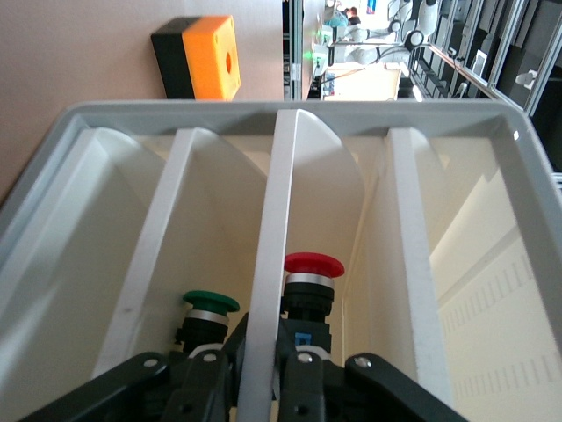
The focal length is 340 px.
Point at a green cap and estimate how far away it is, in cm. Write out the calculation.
Pixel: (213, 302)
Edges: (184, 296), (238, 308)
Size in pixels = √((238 − 184)² + (308 − 296)²) = 55 px
Physical size ≈ 3.6 cm
Depth = focal length × physical size / size in pixels = 340 × 3.6 / 55 = 22.3 cm
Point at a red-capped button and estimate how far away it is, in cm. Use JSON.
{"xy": [311, 263], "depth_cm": 22.0}
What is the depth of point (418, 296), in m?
0.150
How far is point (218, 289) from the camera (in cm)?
29.5
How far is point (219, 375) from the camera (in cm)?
10.4
